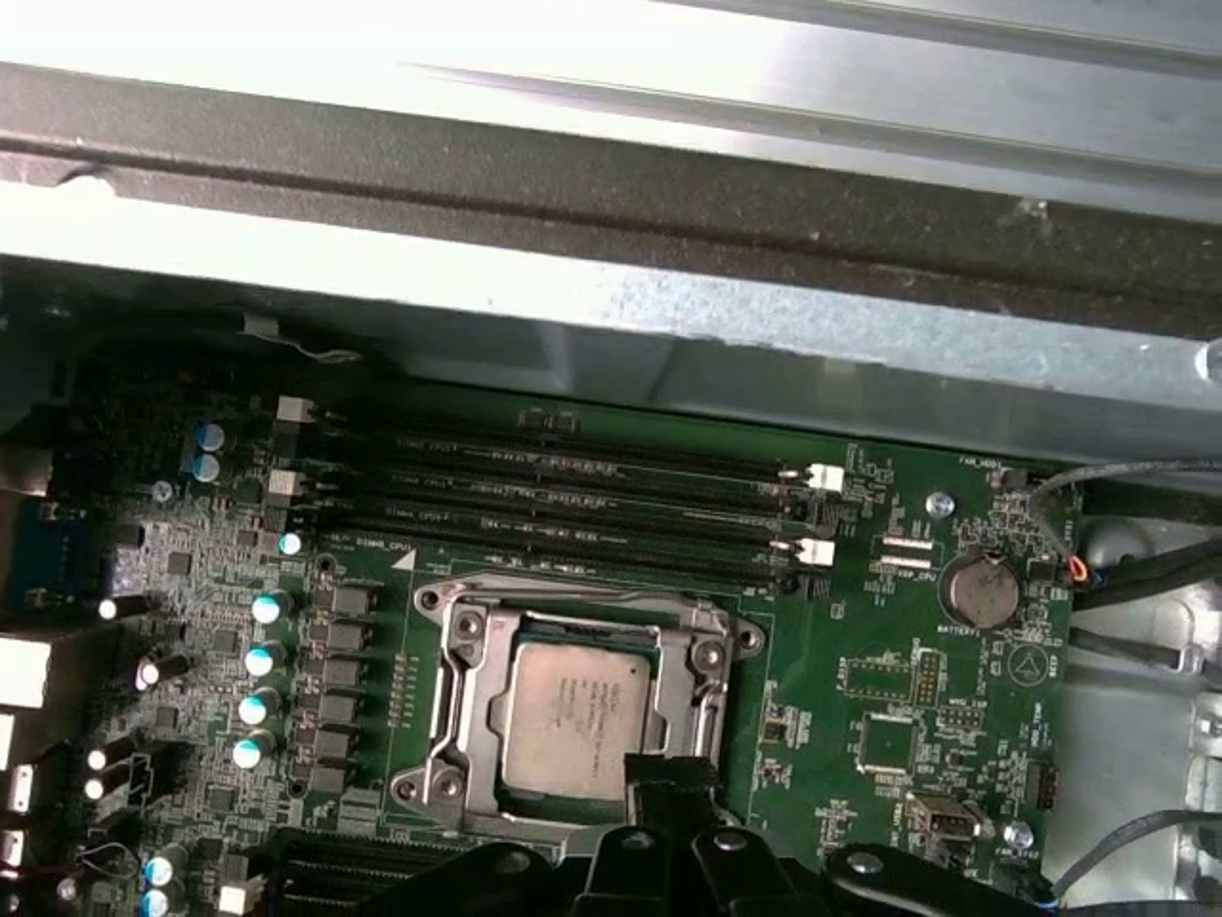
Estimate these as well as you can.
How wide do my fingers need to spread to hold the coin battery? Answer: 2.3 cm
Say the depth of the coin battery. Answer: 21.8 cm
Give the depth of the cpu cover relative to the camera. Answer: 21.6 cm
